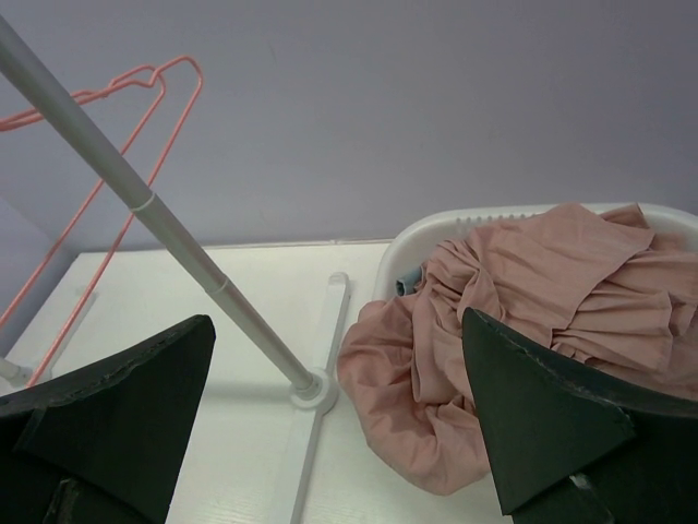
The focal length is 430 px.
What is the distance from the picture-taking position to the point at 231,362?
2.088 ft

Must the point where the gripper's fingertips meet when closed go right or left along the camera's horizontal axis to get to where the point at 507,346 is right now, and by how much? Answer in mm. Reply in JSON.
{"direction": "right", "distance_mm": 44}

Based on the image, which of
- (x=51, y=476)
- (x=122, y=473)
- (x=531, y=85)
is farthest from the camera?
(x=531, y=85)

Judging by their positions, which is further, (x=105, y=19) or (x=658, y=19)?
(x=105, y=19)

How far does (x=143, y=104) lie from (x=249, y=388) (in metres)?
0.424

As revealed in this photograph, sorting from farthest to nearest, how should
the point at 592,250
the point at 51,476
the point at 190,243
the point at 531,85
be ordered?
the point at 531,85
the point at 592,250
the point at 190,243
the point at 51,476

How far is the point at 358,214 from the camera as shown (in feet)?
2.240

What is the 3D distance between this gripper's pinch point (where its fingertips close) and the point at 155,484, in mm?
71

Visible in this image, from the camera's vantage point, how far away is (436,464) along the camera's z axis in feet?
1.061

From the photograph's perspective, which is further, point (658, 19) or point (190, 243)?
point (658, 19)

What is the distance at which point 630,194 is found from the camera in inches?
21.65

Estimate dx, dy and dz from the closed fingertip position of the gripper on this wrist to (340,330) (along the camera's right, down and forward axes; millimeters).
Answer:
(-9, 72, 459)

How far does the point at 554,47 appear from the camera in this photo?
0.435 m

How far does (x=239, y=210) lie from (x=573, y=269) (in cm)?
53.2

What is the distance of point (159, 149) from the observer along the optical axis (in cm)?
66.0

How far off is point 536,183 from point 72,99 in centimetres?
51.8

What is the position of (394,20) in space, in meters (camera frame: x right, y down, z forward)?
(0.045, -0.255, 0.446)

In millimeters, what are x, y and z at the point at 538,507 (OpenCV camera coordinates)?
(39, 51, 90)

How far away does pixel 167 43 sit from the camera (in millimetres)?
518

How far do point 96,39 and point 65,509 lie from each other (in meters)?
0.624

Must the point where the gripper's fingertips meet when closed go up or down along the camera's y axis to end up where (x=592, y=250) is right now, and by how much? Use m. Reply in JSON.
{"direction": "up", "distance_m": 0.032}

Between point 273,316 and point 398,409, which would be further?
point 273,316

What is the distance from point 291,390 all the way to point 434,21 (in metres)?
0.456

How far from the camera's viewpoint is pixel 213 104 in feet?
1.886

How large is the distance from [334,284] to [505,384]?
0.549 metres

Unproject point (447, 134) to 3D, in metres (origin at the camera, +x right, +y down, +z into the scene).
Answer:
(0.121, -0.164, 0.540)

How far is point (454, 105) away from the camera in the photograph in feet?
1.663
